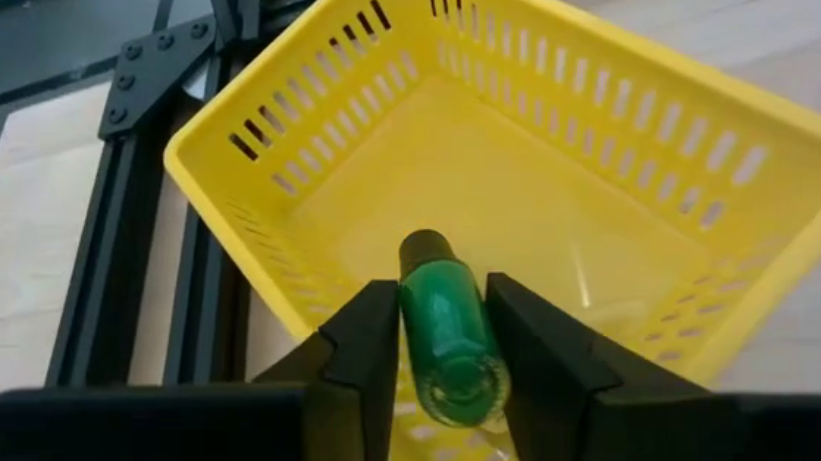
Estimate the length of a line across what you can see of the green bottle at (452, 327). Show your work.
Real size ≈ 1.6 cm
Endpoints: (405, 337), (487, 320)
Apparent size = √((487 − 405)² + (337 − 320)²) = 84 px
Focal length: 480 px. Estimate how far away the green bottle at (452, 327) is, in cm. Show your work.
Depth = focal length × real size ÷ apparent size = 480 × 1.6 ÷ 84 = 9.1 cm
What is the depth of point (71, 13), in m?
2.019
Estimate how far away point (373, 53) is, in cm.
18.2
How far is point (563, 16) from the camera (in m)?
0.129
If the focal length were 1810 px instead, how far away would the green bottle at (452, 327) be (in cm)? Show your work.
Depth = focal length × real size ÷ apparent size = 1810 × 1.6 ÷ 84 = 34.5 cm
